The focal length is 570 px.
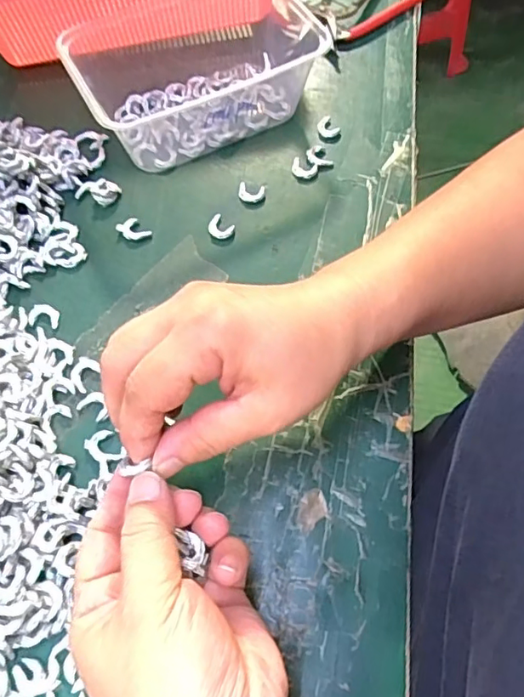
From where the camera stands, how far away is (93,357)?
32.8cm

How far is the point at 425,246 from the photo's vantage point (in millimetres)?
261

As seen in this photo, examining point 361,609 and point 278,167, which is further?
point 278,167

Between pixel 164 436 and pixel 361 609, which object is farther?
pixel 361 609

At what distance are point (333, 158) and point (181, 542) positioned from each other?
27.9 cm

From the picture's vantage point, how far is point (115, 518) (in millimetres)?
240

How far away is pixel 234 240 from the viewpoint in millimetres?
364

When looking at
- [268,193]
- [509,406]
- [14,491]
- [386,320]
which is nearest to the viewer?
[509,406]

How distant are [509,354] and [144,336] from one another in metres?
0.142

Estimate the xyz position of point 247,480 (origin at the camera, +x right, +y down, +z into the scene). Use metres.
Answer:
(-0.008, 0.068, 0.291)

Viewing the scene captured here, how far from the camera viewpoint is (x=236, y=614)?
22.8 centimetres

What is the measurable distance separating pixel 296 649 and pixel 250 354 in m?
0.138

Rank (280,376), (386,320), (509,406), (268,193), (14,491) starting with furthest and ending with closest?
(268,193) > (14,491) > (386,320) > (280,376) > (509,406)

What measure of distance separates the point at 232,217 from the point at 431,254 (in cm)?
15.6

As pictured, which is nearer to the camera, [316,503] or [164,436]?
[164,436]

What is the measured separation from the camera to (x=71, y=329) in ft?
1.107

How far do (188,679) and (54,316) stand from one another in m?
0.225

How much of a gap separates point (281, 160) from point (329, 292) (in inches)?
7.35

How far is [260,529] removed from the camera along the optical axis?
10.98 inches

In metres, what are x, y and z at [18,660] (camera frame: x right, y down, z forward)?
(-0.108, 0.139, 0.252)

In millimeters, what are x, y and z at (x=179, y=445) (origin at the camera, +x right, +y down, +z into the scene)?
(-34, 40, 233)

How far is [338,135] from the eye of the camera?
407 mm

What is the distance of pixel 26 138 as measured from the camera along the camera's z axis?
0.393 metres
